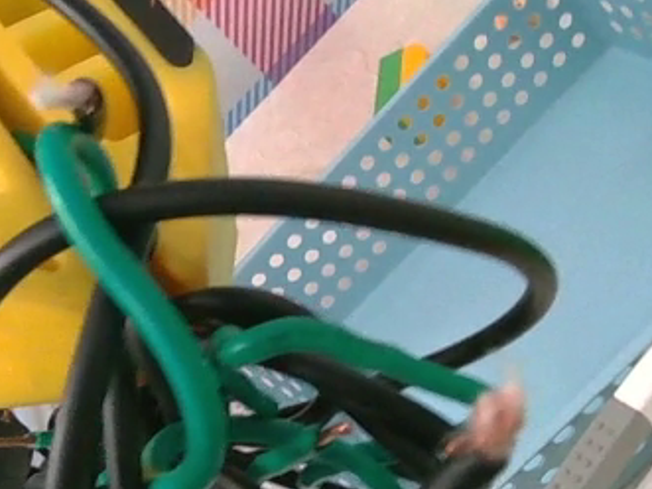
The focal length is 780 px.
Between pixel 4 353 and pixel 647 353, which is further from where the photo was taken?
pixel 647 353

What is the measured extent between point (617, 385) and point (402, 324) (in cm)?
18.7

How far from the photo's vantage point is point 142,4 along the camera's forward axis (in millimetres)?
110

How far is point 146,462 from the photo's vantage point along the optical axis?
81mm

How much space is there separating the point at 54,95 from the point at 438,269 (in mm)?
372

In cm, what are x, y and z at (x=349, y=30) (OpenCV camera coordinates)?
(1.9, -18.0, 66.2)

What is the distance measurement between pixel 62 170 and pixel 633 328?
331 millimetres

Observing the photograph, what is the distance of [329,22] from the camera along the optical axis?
74.6 centimetres

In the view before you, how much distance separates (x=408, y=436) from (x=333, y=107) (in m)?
0.54

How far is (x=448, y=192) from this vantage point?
46.5 centimetres

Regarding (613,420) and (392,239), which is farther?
(392,239)

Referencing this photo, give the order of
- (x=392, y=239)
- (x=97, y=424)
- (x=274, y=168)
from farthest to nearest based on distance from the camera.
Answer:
(x=274, y=168), (x=392, y=239), (x=97, y=424)

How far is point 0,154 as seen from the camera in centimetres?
9.1

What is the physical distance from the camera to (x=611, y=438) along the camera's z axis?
0.26 m

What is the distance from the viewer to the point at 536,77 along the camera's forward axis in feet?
1.49

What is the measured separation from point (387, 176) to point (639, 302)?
15.1 centimetres

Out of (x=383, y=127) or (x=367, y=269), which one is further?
(x=367, y=269)

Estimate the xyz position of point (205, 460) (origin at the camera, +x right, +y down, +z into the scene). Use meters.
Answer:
(-0.012, 0.022, 0.076)

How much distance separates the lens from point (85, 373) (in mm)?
74

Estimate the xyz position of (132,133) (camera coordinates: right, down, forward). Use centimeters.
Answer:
(-2.5, -1.4, 10.0)

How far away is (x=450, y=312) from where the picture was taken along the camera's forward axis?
43.0 centimetres

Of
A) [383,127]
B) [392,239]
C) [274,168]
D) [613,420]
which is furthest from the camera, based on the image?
[274,168]

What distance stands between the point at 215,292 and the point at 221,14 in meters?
0.65
